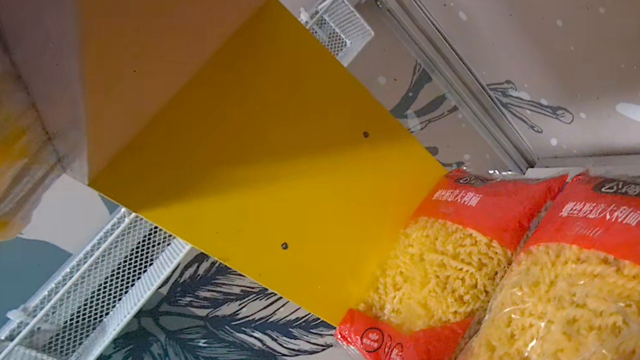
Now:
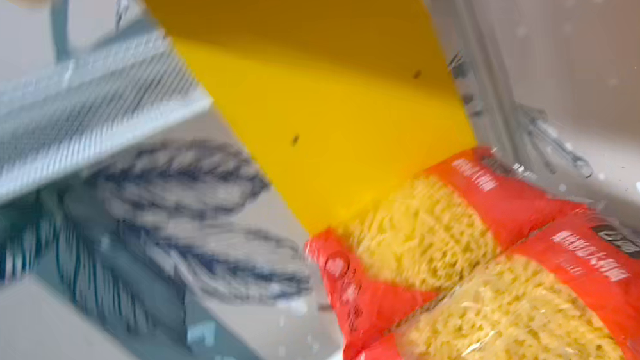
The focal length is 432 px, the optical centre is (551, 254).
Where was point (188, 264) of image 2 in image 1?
[269, 337]
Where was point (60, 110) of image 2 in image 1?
[129, 249]
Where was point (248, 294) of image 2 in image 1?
[326, 343]
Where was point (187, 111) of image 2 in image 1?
hidden
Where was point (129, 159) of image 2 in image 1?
[192, 268]
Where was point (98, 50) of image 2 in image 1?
hidden
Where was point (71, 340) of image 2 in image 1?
out of view
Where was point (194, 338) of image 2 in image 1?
out of view
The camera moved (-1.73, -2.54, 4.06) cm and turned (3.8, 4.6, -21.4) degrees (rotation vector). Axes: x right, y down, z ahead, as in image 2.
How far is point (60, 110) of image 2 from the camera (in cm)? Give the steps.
Match in image 1: (129, 249)
Lens distortion: small, but non-square pixels can throw off triangulation
Estimated depth ≈ 37.0 cm
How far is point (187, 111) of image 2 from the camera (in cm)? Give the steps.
Match in image 1: hidden, so can't triangulate
Estimated depth ≈ 42.2 cm
